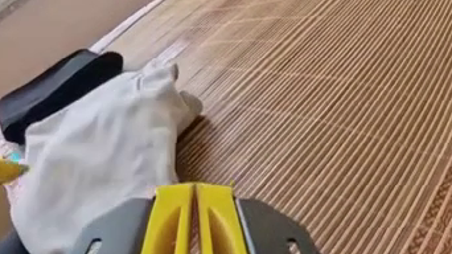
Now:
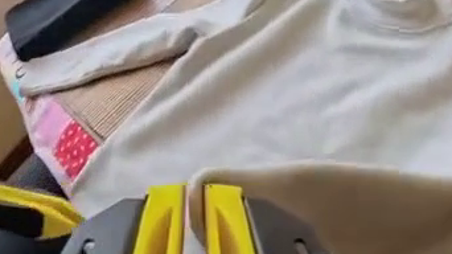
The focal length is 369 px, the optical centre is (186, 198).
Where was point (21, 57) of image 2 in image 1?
[9, 138]
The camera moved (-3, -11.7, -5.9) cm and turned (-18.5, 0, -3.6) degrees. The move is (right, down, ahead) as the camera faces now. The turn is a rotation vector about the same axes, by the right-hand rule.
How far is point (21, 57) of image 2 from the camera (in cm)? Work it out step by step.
Match in image 1: (9, 138)
Lens distortion: too large to triangulate
Depth by eye ≈ 91.4 cm
